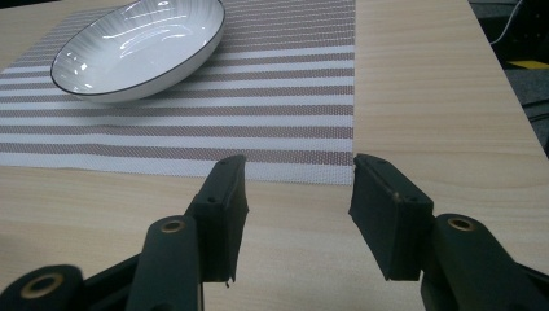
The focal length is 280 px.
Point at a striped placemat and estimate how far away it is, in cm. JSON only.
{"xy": [262, 106], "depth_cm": 23.6}
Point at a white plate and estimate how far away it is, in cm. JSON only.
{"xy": [137, 51], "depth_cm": 32.9}
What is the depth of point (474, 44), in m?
0.235
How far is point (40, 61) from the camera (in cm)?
36.7
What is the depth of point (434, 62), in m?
0.230
